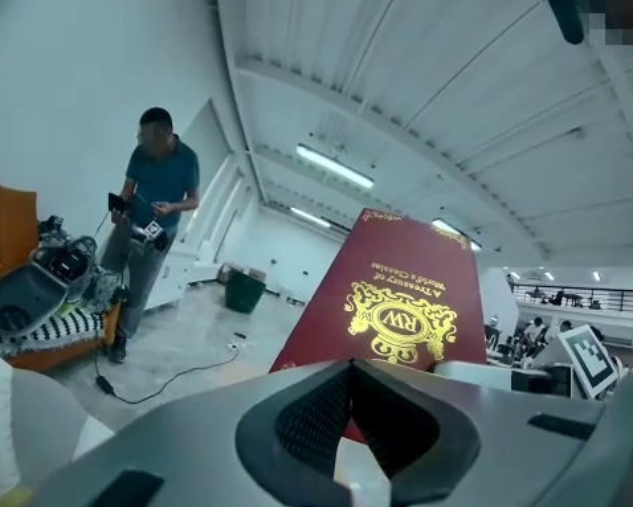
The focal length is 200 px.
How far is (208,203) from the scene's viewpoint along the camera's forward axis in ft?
11.220

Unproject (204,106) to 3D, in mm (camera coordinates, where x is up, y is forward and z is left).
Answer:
(1780, 2029, 1428)

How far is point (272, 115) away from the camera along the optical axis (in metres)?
2.635

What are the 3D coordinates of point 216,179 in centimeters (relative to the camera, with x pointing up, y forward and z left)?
(133.5, 342.3, 183.9)

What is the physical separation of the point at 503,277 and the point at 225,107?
6985 mm

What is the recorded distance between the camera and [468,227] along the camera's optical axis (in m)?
3.141

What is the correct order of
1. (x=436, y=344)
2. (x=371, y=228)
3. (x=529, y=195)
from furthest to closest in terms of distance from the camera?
1. (x=529, y=195)
2. (x=371, y=228)
3. (x=436, y=344)

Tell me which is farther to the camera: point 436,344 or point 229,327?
point 229,327

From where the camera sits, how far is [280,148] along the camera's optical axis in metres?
3.478

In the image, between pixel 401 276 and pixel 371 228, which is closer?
pixel 401 276

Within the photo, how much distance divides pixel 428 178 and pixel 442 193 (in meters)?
0.419

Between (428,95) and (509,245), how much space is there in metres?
3.373

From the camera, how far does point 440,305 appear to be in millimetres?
170

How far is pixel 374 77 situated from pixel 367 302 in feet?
7.244

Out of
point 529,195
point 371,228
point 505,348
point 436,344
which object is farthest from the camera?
point 505,348

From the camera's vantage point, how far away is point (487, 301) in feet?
12.733

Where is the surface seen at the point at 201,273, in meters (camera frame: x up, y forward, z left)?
(-0.407, 4.043, 2.437)

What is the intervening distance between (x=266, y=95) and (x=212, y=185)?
185.7 centimetres

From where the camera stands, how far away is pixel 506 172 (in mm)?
1617

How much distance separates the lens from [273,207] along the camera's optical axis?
18.527 ft

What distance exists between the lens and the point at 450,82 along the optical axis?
1139 mm

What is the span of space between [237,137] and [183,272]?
2.338 metres

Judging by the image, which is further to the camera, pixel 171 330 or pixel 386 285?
pixel 171 330
